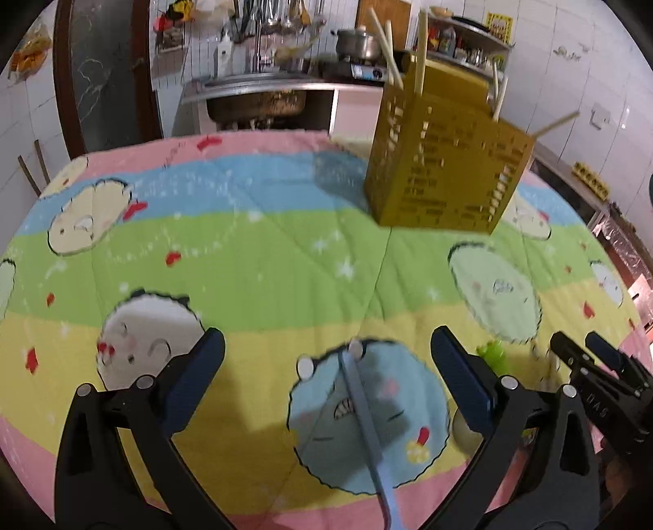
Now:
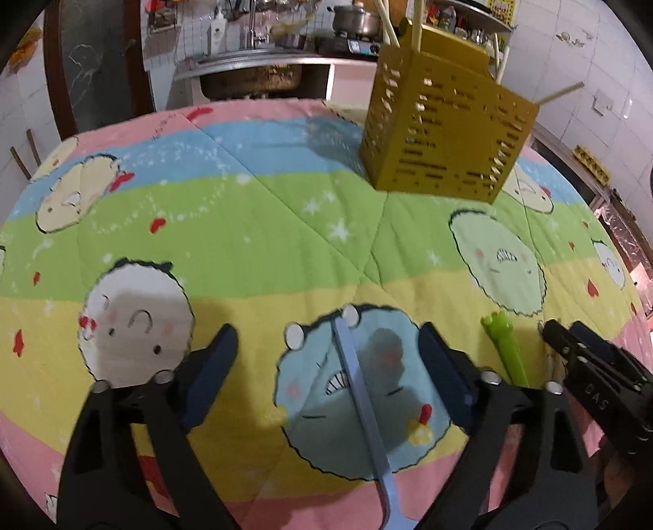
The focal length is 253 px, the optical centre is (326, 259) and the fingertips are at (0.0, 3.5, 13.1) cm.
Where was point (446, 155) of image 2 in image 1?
[446, 191]
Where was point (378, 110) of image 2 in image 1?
[382, 148]
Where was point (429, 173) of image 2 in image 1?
[430, 209]
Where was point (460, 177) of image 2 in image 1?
[460, 211]
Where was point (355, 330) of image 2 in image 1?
[360, 361]
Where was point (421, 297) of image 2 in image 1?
[421, 330]
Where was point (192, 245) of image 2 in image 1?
[208, 280]
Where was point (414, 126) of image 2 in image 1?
[416, 165]
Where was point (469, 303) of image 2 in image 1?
[465, 334]
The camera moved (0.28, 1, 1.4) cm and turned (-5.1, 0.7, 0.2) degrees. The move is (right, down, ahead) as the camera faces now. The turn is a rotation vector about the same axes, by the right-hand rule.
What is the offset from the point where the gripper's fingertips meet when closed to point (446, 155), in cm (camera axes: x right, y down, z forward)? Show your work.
Same point in image 1: (446, 191)
Lens distortion: too large to triangulate
Depth by eye ≈ 18.9 cm
Right of the camera ≈ 10.5 cm
Down from the camera ≈ -9.1 cm
Offset = (right, down, depth) − fingertips = (10.5, -9.1, 18.9) − (0.0, 3.5, 13.1) = (10.5, -12.6, 5.8) cm
Between the fingers? no
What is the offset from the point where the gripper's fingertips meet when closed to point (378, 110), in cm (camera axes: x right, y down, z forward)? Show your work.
Same point in image 1: (382, 148)
Lens distortion: too large to triangulate
Depth by eye ≈ 19.2 cm
Right of the camera ≈ 4.6 cm
Down from the camera ≈ -13.2 cm
Offset = (right, down, depth) − fingertips = (4.6, -13.2, 19.2) − (0.0, 3.5, 13.1) = (4.6, -16.7, 6.1) cm
Between the fingers? no
